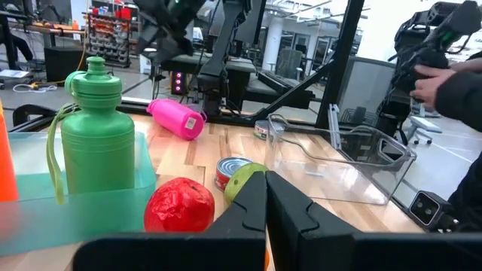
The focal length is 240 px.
- I'm about to grab the pink bottle. How wide is it, in cm? Digits only.
= 7.3
- what is distance of the pink bottle to the camera
(in cm) Digits only.
= 58.3
